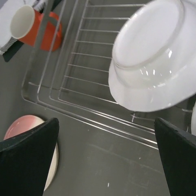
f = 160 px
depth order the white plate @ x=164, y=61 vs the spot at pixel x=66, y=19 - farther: The spot at pixel x=66, y=19.
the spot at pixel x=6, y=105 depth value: 20.7 in.
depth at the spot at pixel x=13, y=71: 21.1 in.
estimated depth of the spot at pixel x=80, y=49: 16.4 in.
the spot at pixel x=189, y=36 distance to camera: 7.0 in.
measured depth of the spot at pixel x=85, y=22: 16.6 in.
